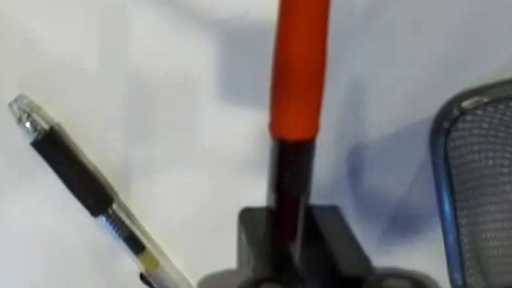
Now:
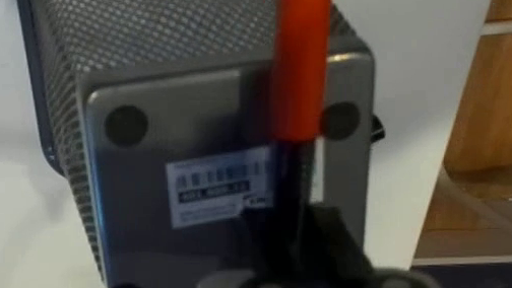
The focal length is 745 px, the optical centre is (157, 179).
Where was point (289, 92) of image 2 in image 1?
moved
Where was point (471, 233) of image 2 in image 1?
out of view
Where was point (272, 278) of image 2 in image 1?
on the gripper
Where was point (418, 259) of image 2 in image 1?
out of view
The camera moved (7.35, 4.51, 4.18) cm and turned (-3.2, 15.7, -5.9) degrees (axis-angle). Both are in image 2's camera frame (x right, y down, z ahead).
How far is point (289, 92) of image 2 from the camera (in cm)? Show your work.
In image 1: it moved, so can't triangulate
Depth by eye ~ 15.5 cm
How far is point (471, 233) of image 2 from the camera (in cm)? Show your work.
In image 1: out of view, so can't triangulate
Depth by eye ~ 127.1 cm
